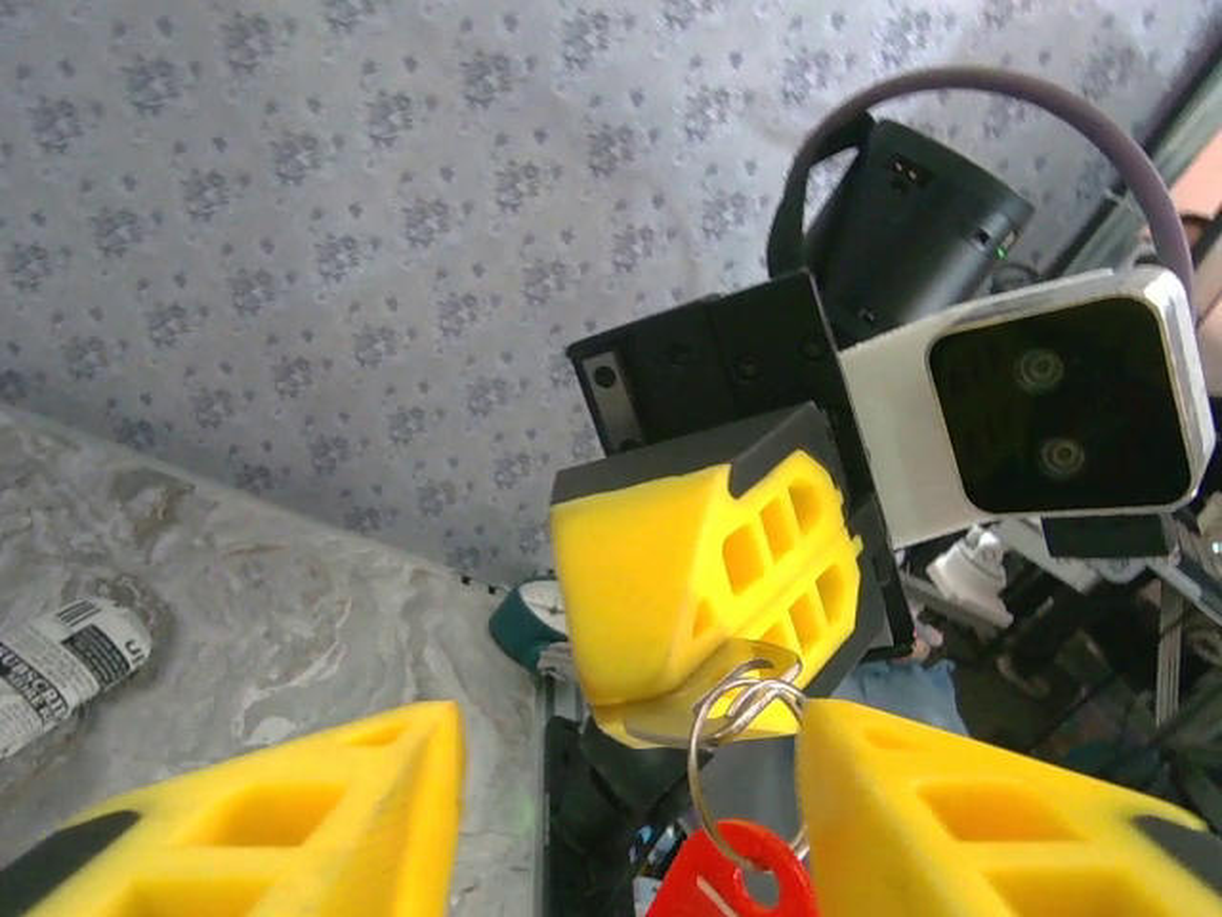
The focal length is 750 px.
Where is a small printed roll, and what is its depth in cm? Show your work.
Pixel: (65, 648)
Edges: (33, 622), (84, 704)
Size in pixels = sqrt((84 - 33)^2 + (704 - 622)^2) = 97 px
Physical size: about 6.1 cm
Depth = focal length * physical size / size in pixels = 750 * 6.1 / 97 = 47.2 cm
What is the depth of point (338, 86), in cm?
60.4
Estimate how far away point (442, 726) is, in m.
0.083
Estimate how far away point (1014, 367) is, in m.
0.147
